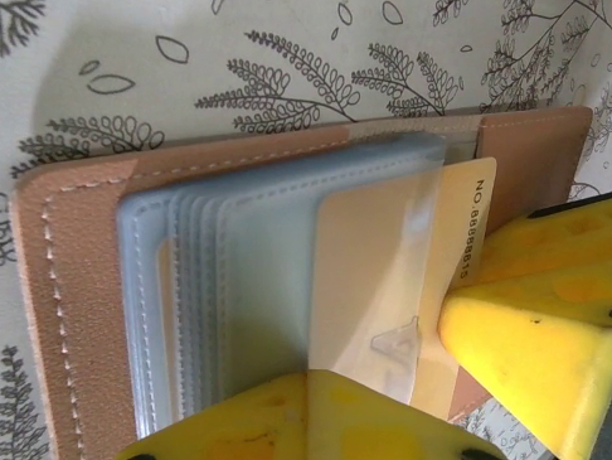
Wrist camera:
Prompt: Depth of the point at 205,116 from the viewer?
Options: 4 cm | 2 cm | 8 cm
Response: 8 cm

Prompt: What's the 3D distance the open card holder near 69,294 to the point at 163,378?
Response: 2 cm

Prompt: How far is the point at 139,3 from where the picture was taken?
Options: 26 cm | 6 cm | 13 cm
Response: 6 cm

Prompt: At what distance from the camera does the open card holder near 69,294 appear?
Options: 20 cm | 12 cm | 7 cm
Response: 7 cm

